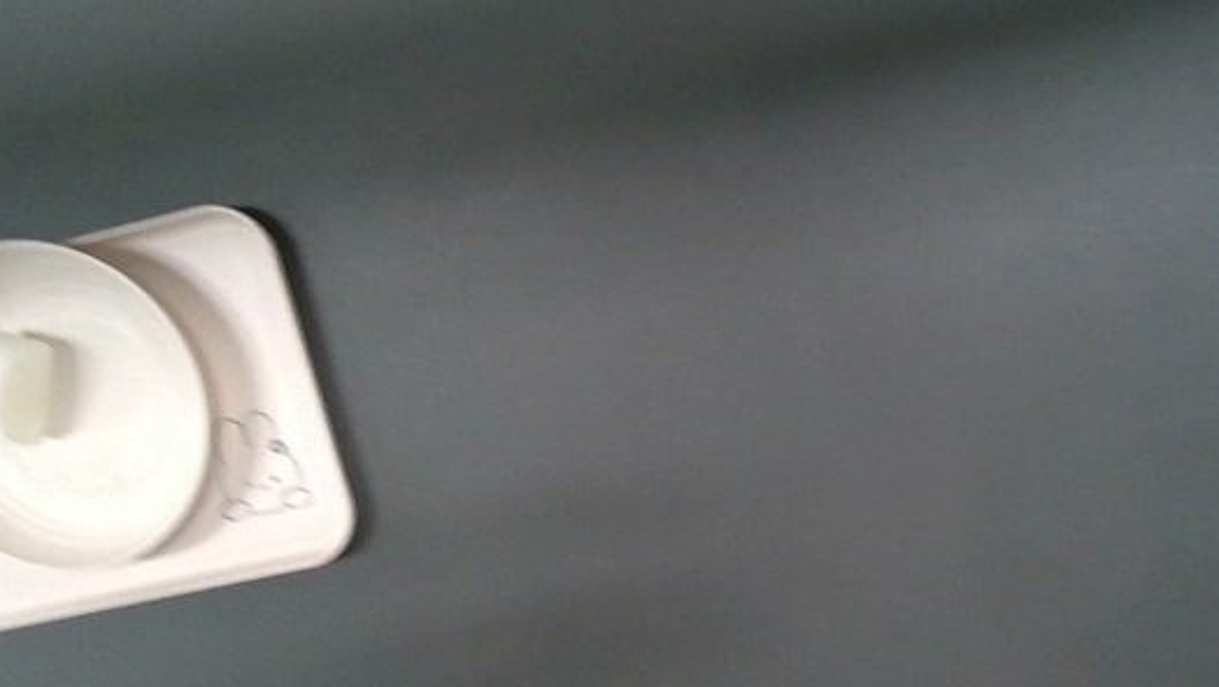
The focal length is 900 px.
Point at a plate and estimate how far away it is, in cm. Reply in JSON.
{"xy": [105, 487], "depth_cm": 56.3}
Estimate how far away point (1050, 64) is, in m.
0.49
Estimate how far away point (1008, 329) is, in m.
0.51
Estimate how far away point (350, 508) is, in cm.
55.2
